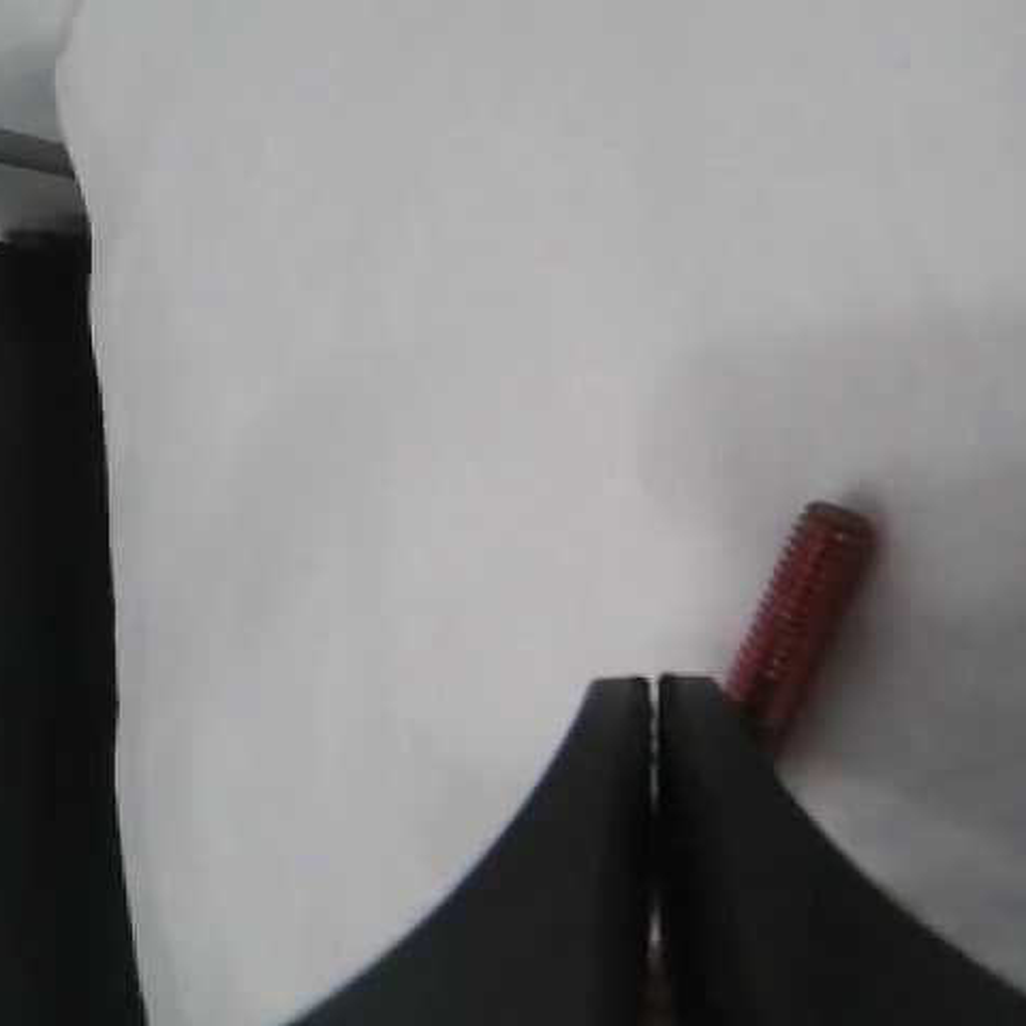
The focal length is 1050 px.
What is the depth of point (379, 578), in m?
0.22
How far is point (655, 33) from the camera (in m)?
0.17
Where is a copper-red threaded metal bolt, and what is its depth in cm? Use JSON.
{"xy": [802, 603], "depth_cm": 12.8}
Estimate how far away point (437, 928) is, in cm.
7.1
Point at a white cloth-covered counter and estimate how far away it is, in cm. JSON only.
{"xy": [383, 321], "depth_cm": 23.0}
